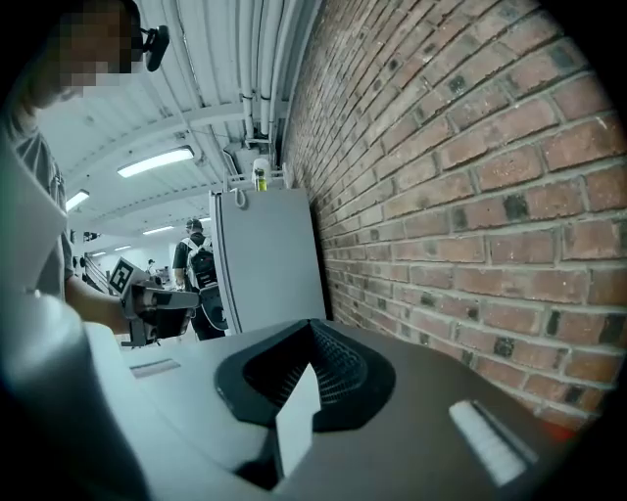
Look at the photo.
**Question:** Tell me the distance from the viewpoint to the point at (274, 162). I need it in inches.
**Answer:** 81.2 in.

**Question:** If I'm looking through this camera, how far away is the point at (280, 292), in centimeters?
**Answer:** 78.3 cm.

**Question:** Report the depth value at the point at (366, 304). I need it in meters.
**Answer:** 0.556 m.

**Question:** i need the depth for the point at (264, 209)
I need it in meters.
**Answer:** 0.770 m.

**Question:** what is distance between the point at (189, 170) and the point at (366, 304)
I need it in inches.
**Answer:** 136.3 in.

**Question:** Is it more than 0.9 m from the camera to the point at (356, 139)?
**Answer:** Nope.

